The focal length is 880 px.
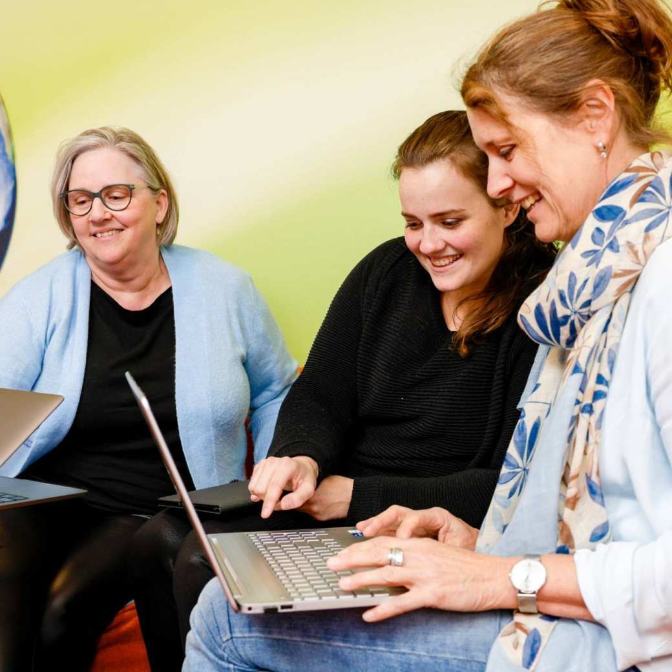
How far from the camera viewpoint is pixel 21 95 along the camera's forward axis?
2678 millimetres

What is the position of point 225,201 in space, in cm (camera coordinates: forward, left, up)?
(251, 32, 38)

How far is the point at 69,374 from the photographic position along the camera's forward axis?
1.99 metres

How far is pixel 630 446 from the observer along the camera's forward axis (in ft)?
3.20

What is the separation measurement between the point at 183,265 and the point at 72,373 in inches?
15.1

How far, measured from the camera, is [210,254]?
87.7 inches

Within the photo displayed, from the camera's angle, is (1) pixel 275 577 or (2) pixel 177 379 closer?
(1) pixel 275 577

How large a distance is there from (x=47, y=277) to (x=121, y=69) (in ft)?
2.62

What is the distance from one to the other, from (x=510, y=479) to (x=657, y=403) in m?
0.31

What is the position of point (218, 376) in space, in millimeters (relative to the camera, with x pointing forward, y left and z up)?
(2051, 275, -94)

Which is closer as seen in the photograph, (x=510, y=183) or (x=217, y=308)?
(x=510, y=183)

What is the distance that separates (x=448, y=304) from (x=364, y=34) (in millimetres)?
1006

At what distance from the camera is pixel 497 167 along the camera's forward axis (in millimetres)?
1252

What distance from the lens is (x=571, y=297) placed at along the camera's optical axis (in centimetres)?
110

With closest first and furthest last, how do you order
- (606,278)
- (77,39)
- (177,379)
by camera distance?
(606,278) → (177,379) → (77,39)

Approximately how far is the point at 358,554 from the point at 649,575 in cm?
31

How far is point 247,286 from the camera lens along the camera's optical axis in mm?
2199

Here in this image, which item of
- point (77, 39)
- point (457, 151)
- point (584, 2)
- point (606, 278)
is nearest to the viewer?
point (606, 278)

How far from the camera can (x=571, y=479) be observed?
1.05 metres

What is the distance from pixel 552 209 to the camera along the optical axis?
3.92 feet

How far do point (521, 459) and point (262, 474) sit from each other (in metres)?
0.46

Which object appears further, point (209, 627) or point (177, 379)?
point (177, 379)

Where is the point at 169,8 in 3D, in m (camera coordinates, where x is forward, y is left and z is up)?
(2.51, 0.48, 0.94)
